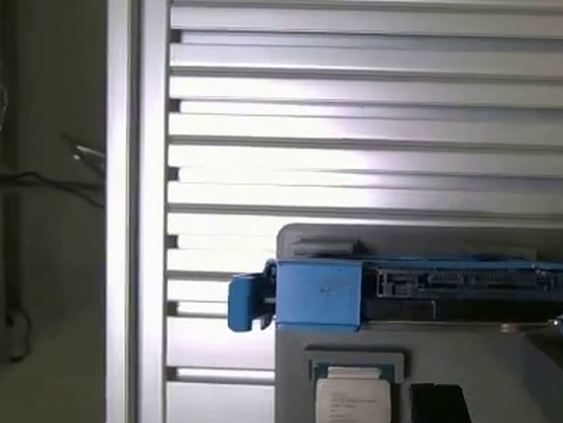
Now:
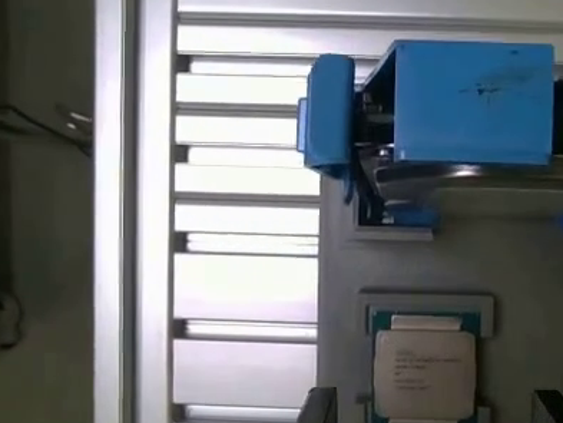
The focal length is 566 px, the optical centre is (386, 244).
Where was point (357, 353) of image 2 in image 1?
[304, 394]
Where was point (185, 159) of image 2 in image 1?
[175, 245]
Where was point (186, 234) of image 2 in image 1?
[177, 302]
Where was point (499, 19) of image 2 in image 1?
[412, 141]
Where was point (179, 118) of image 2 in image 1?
[171, 215]
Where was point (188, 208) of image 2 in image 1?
[178, 282]
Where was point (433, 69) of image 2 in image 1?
[297, 279]
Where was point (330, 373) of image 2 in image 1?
[283, 413]
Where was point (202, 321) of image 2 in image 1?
[190, 368]
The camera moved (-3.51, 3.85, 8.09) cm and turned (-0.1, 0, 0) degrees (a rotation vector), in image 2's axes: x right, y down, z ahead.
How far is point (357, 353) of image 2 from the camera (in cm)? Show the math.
In image 1: (304, 394)
Lens distortion: small
Without the rotation = (304, 394) rotated by (0.1, 0, 0) degrees = (304, 393)
Disparity in x = 304 − 357 = -53 px
Pixels from centre = 304 − 386 = -82 px
Depth = (focal length × move right − pixels from centre × move ahead) ÷ disparity = (566 × (-3.51) − (-82) × 8.09) ÷ (-53) = (-1986.66 − (-663.38)) ÷ (-53) = -1323.28 ÷ (-53) = 25.0 cm
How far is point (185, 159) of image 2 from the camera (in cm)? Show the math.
In image 1: (175, 245)
Lens distortion: small
Without the rotation = (175, 245) rotated by (0.1, 0, 0) degrees = (175, 244)
Disparity in y = 244 − 159 = 85 px
Pixels from centre = 244 − 244 = 0 px
Depth = (focal length × move down − pixels from centre × move ahead) ÷ disparity = (566 × 3.85 − 0 × 8.09) ÷ 85 = (2179.1 − 0) ÷ 85 = 2179.1 ÷ 85 = 25.6 cm
